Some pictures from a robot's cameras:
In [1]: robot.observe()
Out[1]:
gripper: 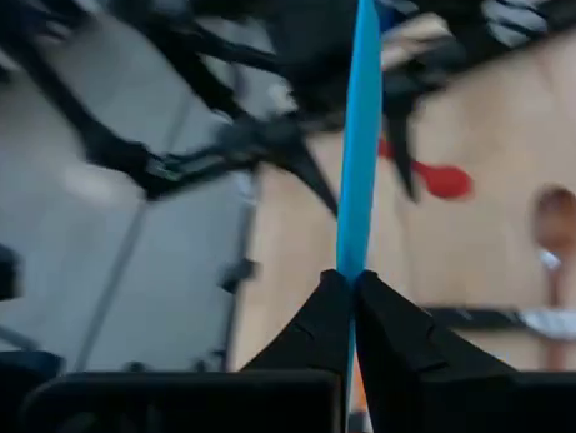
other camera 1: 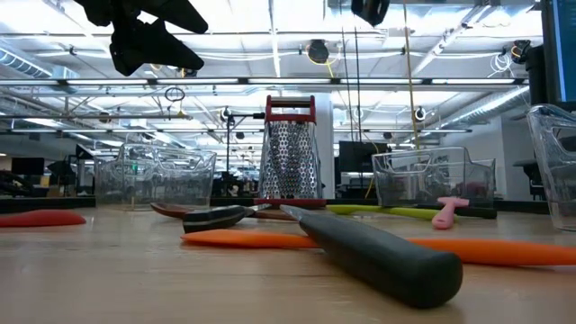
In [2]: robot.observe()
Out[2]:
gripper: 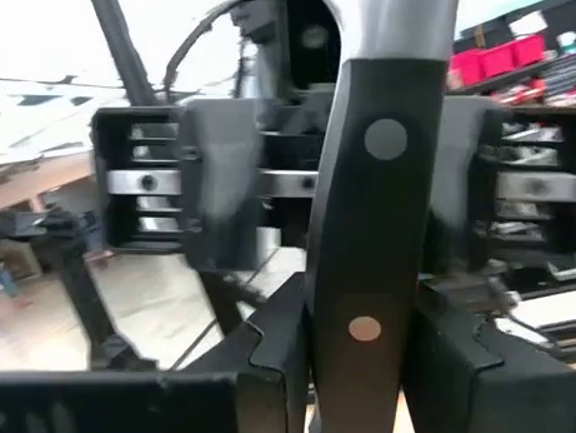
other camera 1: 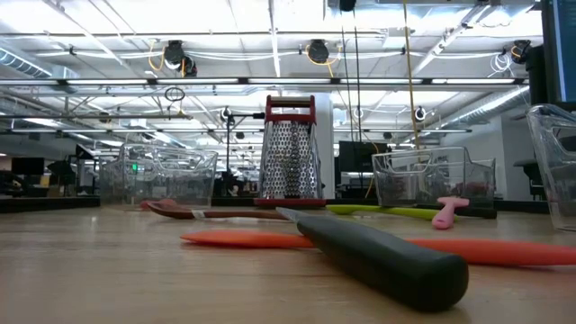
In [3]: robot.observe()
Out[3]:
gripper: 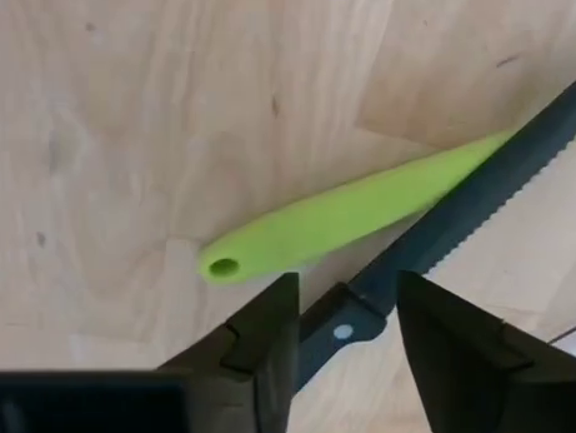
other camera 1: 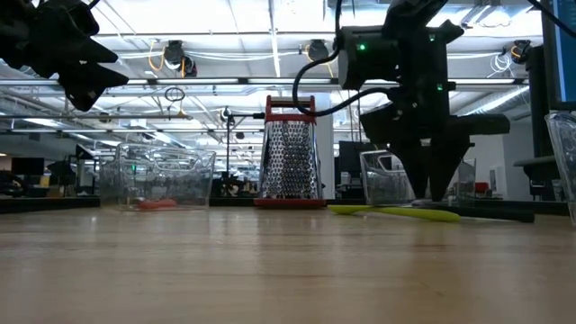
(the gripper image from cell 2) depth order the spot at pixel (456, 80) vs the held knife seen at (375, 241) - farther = The spot at pixel (456, 80)
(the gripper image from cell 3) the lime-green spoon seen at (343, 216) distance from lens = 111 millimeters
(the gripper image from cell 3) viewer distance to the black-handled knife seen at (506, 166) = 103 millimeters
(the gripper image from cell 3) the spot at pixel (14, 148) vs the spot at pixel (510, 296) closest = The spot at pixel (14, 148)
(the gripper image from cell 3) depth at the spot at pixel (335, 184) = 120 millimeters
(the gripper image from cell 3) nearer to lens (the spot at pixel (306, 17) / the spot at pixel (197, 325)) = The spot at pixel (306, 17)
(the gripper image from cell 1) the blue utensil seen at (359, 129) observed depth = 100 millimeters
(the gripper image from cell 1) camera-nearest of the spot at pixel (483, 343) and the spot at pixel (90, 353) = The spot at pixel (483, 343)
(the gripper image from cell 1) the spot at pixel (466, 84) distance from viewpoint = 547 millimeters
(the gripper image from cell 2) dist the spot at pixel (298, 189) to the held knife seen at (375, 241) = 74 millimeters
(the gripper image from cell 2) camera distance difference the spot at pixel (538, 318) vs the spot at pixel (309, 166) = 479 millimeters
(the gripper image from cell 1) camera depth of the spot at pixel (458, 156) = 482 millimeters
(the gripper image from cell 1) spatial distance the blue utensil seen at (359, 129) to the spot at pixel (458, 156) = 429 millimeters
